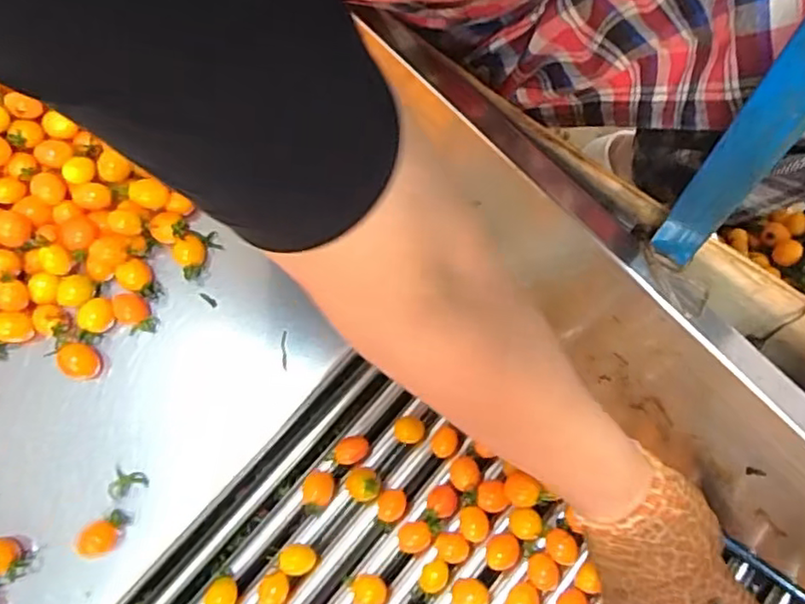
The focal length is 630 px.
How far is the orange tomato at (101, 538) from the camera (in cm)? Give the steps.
Opposite edges: (76, 538), (120, 538)
Physical size ≈ 3.3 cm
Size in the image = 120 - 76 = 44 px
Depth = focal length · physical size / size in the image = 630 · 3.3 / 44 = 47.2 cm
